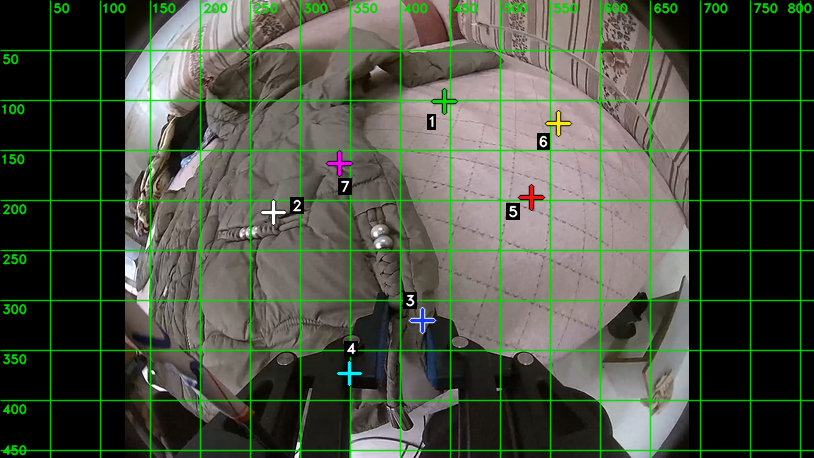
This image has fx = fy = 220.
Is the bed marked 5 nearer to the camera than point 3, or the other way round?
point 3
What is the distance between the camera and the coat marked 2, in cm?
16 cm
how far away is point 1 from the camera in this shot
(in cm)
24 cm
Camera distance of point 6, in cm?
18 cm
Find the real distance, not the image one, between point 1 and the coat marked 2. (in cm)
24 cm
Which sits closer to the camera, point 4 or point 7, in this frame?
point 4
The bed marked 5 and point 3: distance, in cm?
13 cm
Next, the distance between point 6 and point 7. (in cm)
26 cm
